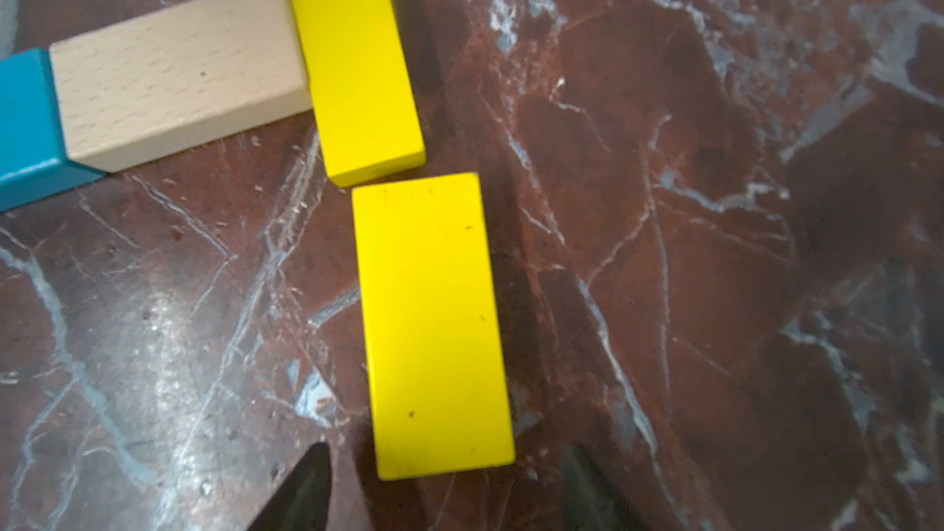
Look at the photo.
Q1. how far is the yellow blocks at (428, 320) in front of gripper along the direction its pointing
Use inches.
A1. That'd be 0.5 inches.

Q2. What translation, sideways and vertical only, points the jaws at the yellow blocks at (428, 320)? Use inches.
A2. Move 0.2 inches to the left and 1.0 inches up to align with the yellow blocks at (428, 320).

